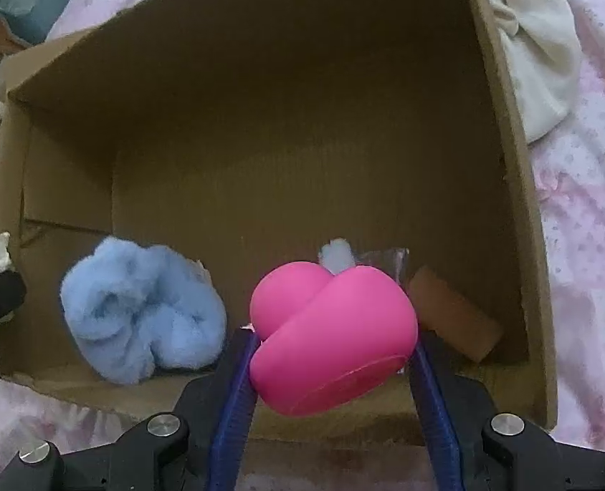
Checking: how far is the pink rubber duck at pixel x=332, y=337 from my camera right now? Report lengths in cm.
10.0 centimetres
closest to cam between the small brown block at pixel x=451, y=316 and the surface at x=245, y=211?
the small brown block at pixel x=451, y=316
What's the z-distance of the cream cloth at pixel x=537, y=49 from the camera? Report lengths in cm.
22.1 centimetres
Camera-to-fluffy blue cloth at pixel x=143, y=308 range? Report lengths in cm.
21.5 centimetres
So is the surface at x=289, y=411 further from the camera than 4 centimetres, would you say?
yes
Distance of the surface at x=421, y=130 from the lens? Report lengths in cm.
21.8 centimetres
Who's closer to the camera, the surface at x=579, y=172 or the surface at x=137, y=223?
the surface at x=579, y=172
